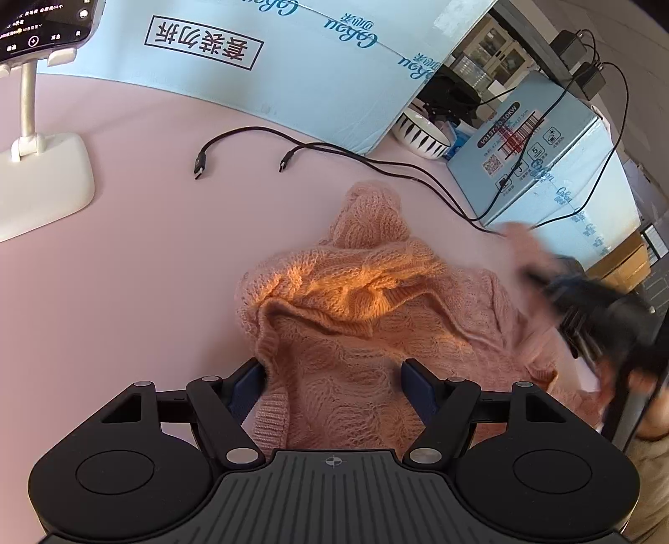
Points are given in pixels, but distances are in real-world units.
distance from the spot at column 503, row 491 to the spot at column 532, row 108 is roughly 530 mm
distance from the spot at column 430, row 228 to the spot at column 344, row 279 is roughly 217 mm
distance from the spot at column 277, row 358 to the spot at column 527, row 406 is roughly 109 mm
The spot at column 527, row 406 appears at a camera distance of 79 mm.
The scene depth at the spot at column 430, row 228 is 341 mm.
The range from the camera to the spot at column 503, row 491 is 44 mm.
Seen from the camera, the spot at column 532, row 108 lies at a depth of 357 mm.
